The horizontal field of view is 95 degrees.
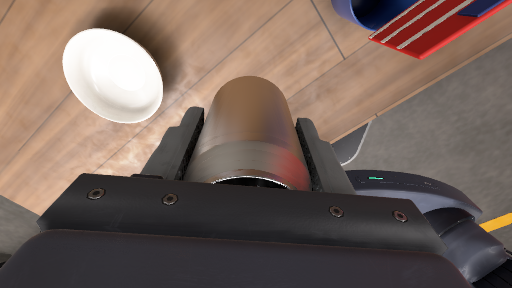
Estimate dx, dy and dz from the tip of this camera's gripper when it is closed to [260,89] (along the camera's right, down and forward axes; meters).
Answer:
(0.007, -0.022, -0.011)

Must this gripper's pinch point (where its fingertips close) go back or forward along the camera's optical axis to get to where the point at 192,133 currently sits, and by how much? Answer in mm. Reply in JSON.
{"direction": "back", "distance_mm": 37}

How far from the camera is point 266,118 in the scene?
118 millimetres

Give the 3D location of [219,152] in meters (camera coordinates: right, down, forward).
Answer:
(-0.015, 0.003, 0.096)

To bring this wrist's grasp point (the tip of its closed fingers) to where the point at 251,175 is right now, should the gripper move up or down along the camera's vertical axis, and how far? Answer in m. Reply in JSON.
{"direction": "down", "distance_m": 0.025}

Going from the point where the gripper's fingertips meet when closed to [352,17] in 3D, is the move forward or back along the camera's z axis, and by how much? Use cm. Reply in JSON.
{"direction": "forward", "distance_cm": 12.8}

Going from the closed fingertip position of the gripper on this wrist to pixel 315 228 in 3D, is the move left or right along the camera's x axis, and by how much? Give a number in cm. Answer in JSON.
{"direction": "right", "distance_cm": 2.1}

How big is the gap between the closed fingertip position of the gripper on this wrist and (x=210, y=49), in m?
0.285

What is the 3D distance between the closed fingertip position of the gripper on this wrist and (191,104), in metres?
0.316

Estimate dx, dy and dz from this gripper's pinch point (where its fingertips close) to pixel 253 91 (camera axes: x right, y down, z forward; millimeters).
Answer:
(3, -20, -17)

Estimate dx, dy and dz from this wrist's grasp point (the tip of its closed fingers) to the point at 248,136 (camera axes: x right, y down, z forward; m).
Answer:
(0.001, 0.010, -0.063)

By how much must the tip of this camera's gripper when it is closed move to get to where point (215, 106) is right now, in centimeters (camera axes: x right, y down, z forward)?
(-2.1, -1.0, -1.8)

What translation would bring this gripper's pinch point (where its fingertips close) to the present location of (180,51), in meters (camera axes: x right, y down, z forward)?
(-0.123, -0.143, 0.235)

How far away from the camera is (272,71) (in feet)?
1.370

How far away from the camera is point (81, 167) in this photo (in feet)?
1.734

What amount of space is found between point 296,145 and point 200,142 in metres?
0.047

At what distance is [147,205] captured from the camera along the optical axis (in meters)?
0.067

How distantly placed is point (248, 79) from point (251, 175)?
98 mm

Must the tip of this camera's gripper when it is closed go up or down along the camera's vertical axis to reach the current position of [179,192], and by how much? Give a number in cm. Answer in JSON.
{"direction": "down", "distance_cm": 2.8}
